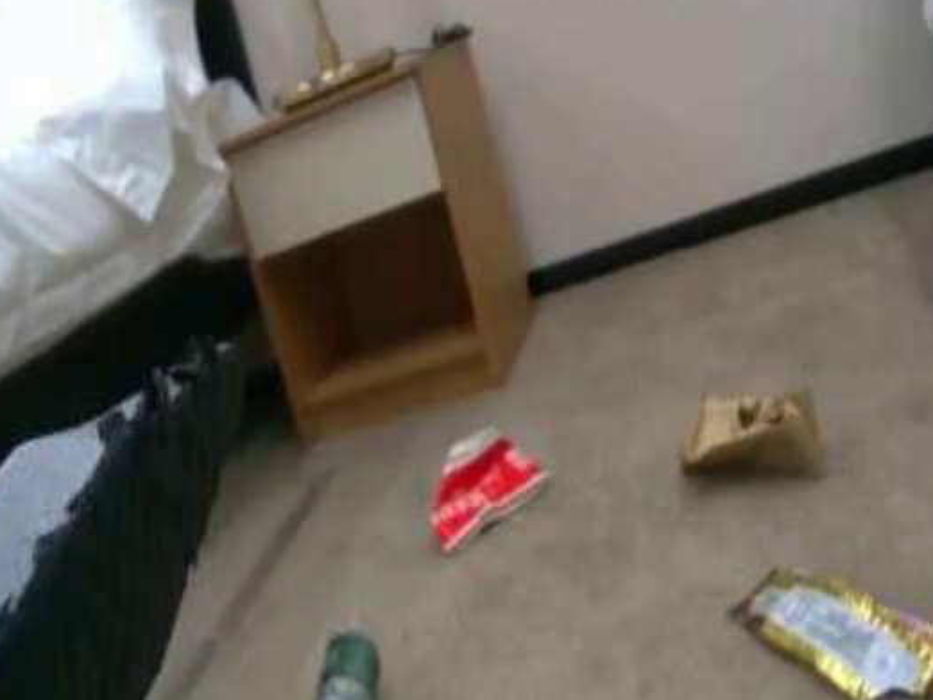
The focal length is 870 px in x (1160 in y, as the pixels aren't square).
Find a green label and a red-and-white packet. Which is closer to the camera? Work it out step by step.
Green label: at (350, 657), depth ≈ 86.8 cm
Red-and-white packet: at (487, 482), depth ≈ 115.9 cm
Comparison: 86.8 < 115.9
Closer: green label
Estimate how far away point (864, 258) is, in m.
1.417
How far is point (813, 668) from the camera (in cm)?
71.5
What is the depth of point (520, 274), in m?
1.757
